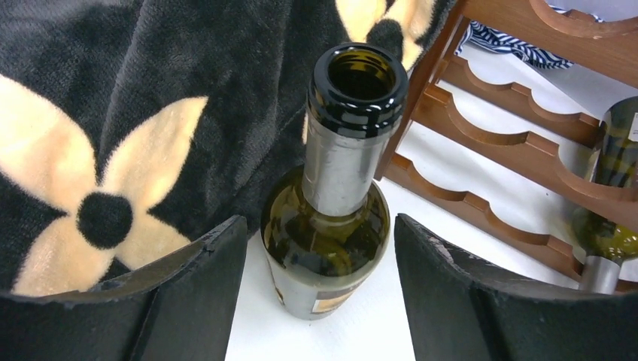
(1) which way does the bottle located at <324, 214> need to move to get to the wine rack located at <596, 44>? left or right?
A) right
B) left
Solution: A)
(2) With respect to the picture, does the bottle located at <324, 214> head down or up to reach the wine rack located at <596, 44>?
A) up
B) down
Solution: A)
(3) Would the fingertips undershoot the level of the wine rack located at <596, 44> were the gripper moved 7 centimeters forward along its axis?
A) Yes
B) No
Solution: A)
